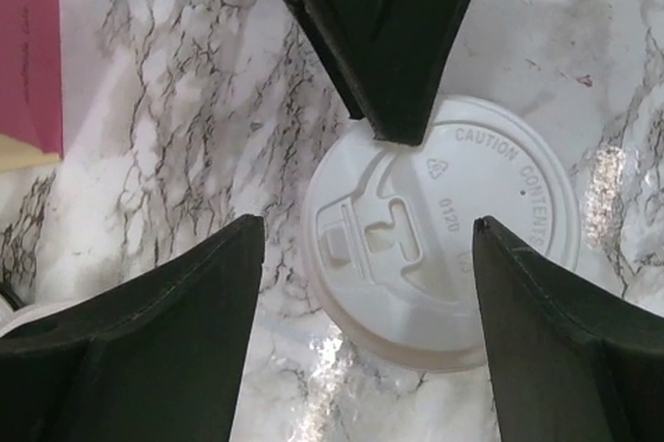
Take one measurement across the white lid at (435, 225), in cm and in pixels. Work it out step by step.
Real size ≈ 8.4 cm
Edges: (341, 327), (528, 125)
Apparent size = √((528 - 341)² + (327 - 125)²) = 275 px
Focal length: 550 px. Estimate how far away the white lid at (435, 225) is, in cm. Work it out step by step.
Depth = focal length · real size / apparent size = 550 · 8.4 / 275 = 16.8 cm
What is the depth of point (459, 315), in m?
0.16
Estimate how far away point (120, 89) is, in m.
0.31
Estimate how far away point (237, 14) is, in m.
0.32
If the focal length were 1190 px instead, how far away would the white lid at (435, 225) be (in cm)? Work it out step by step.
Depth = focal length · real size / apparent size = 1190 · 8.4 / 275 = 36.3 cm
